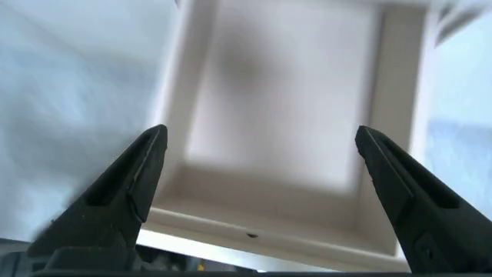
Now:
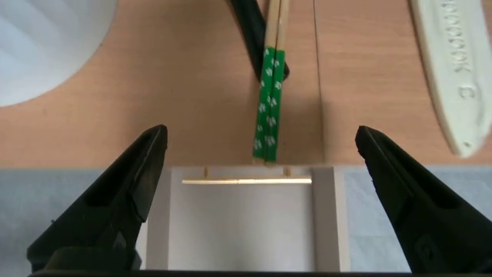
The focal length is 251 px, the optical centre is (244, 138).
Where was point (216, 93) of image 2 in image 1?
out of view
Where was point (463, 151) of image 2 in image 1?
out of view
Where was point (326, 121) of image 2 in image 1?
out of view
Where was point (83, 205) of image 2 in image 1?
on the gripper
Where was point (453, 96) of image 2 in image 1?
out of view
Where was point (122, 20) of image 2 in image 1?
out of view
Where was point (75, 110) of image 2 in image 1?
out of view
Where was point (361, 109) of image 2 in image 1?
out of view
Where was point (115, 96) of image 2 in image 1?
out of view
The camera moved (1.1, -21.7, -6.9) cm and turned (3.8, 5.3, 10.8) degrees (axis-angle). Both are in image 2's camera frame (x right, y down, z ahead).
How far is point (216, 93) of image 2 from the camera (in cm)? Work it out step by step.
Same point in image 1: out of view, so can't triangulate
Depth by eye: about 16.8 cm
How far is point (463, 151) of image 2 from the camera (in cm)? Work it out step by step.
Same point in image 1: out of view, so can't triangulate
Depth by eye: about 16.2 cm
